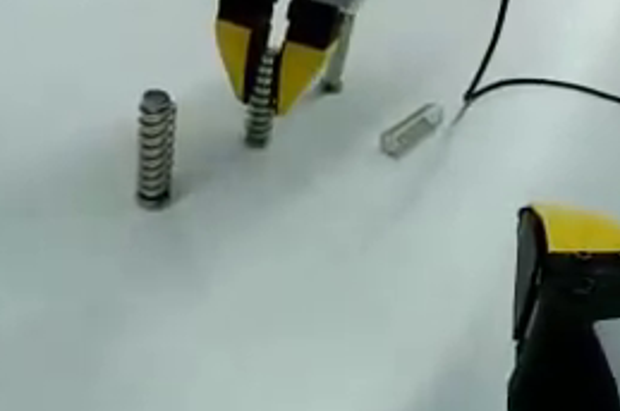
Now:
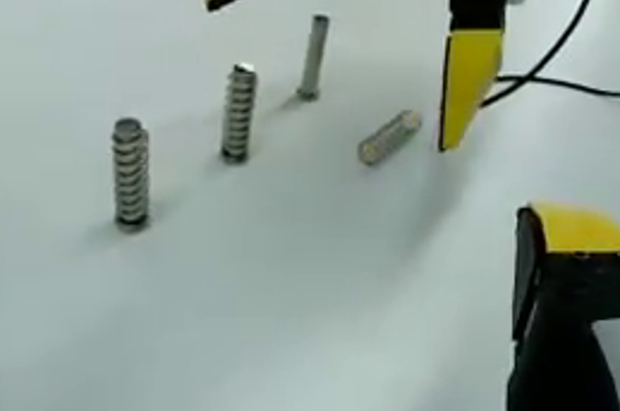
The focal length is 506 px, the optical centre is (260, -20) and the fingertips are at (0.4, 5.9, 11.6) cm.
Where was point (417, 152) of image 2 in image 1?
[438, 147]
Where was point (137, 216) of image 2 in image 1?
[158, 192]
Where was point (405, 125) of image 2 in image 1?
[428, 118]
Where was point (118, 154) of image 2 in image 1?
[144, 125]
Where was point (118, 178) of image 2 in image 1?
[142, 151]
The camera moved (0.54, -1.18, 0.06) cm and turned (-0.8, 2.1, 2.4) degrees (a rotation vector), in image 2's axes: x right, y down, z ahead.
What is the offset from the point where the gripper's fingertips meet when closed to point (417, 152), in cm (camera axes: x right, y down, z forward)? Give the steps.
Same point in image 1: (438, 147)
Lens distortion: significant, but it mostly cancels in the depth
With the camera's turn undone = (438, 147) rotated by (0.8, -2.1, -2.4) degrees = (423, 130)
Parallax in y = 130 - 152 = -22 px
Pixels from centre = 130 - (-20) = 150 px
Depth = (focal length × move down - pixels from centre × move ahead) / parallax = (506 × (-1.18) - 150 × 0.06) / (-22) = (-597.08 - 9) / (-22) = -606.08 / (-22) = 27.5 cm
Right of the camera ≈ 9.2 cm
Down from the camera ≈ 10.2 cm
From the fingertips = (right, down, depth) - fingertips = (9.2, 10.2, 27.5) - (0.4, 5.9, 11.6) = (8.8, 4.3, 15.9) cm
Between the fingers? no
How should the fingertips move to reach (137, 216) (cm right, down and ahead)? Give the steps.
Same point in image 1: (158, 192)
Lens distortion: too large to triangulate
Depth by eye ≈ 20.6 cm
Right of the camera ≈ -5.5 cm
Down from the camera ≈ 10.7 cm
From the fingertips = (right, down, depth) - fingertips = (-5.5, 10.7, 20.6) - (0.4, 5.9, 11.6) = (-5.9, 4.8, 9.0) cm
Between the fingers? no
